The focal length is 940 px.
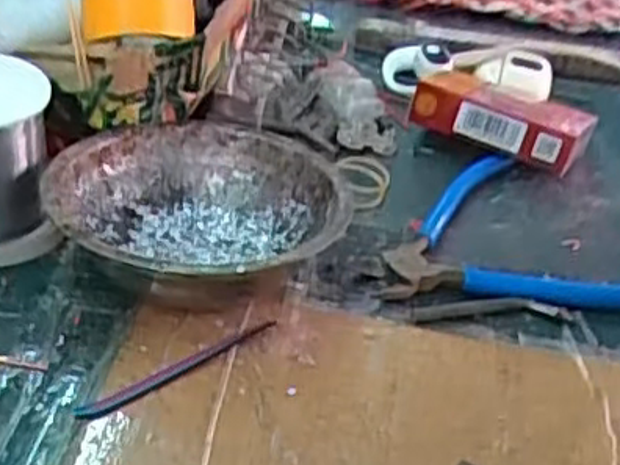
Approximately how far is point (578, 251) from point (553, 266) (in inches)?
0.91

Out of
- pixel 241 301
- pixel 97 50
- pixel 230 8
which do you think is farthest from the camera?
pixel 230 8

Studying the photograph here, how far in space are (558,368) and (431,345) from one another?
0.05m

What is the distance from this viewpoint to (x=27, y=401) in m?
0.34

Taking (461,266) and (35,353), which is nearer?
(35,353)

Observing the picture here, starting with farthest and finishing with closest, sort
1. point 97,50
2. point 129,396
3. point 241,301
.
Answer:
point 97,50 → point 241,301 → point 129,396

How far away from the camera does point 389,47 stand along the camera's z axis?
617 mm

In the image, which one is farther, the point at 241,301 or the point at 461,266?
the point at 461,266

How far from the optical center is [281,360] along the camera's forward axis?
0.37 meters

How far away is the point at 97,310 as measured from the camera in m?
0.39

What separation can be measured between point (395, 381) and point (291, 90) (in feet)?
0.74

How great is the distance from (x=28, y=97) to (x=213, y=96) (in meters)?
0.14

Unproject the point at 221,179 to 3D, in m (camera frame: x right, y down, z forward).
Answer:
(-0.043, -0.025, 0.455)

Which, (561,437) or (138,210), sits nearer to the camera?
(561,437)

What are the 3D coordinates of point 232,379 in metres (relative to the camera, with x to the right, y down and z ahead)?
(-0.030, 0.057, 0.360)

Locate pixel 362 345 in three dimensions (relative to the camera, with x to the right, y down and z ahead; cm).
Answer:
(2.2, 4.7, 39.0)

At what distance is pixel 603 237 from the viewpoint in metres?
0.48

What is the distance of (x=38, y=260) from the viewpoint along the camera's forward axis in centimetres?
40.7

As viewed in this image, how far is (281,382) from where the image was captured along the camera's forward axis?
0.36 metres

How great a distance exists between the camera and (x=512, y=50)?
0.60 meters

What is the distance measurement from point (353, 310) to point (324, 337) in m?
0.02

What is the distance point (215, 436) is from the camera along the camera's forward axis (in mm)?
333

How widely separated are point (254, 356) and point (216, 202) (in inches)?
4.15
